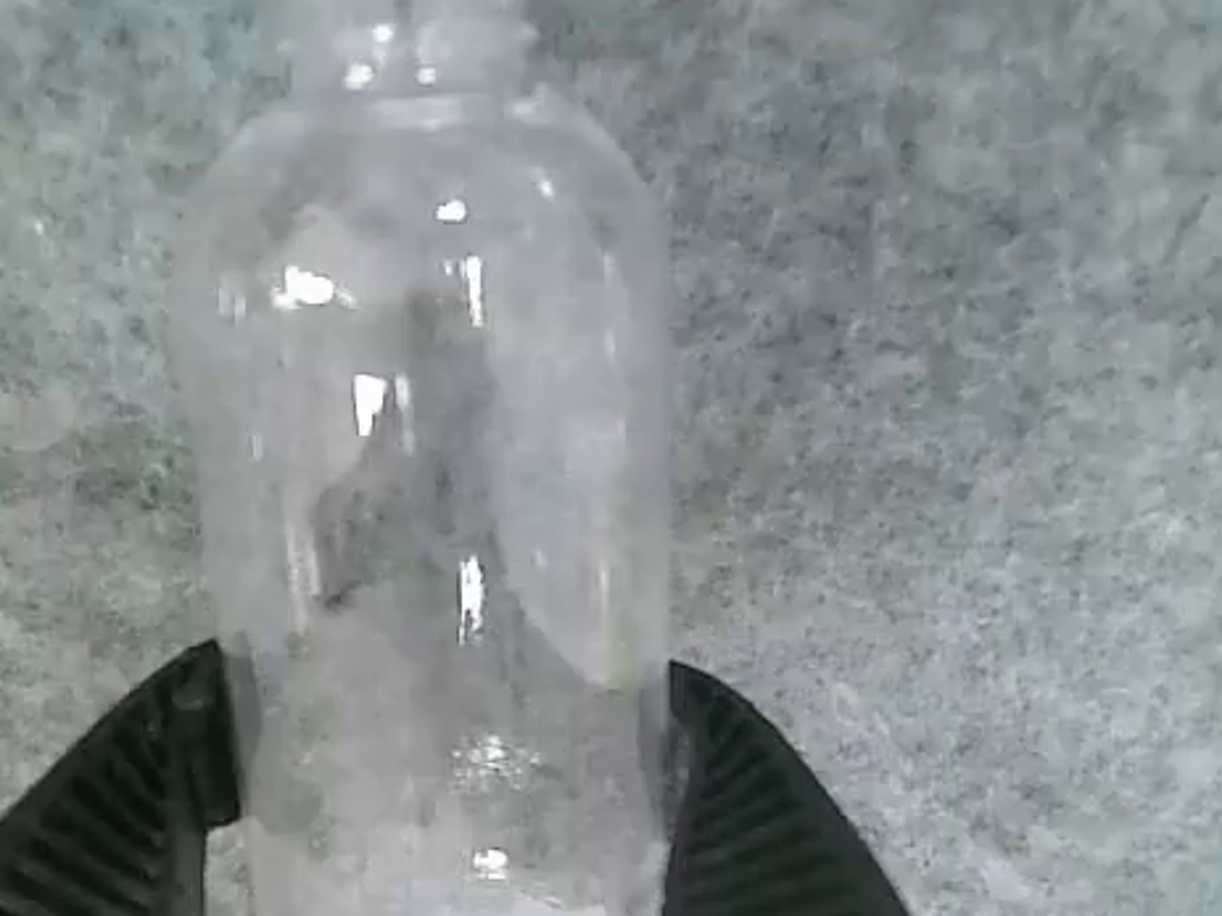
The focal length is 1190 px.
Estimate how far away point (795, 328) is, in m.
0.132
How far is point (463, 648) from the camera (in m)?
0.124
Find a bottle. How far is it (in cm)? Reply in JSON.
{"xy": [426, 360], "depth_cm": 11.5}
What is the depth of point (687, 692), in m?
0.122
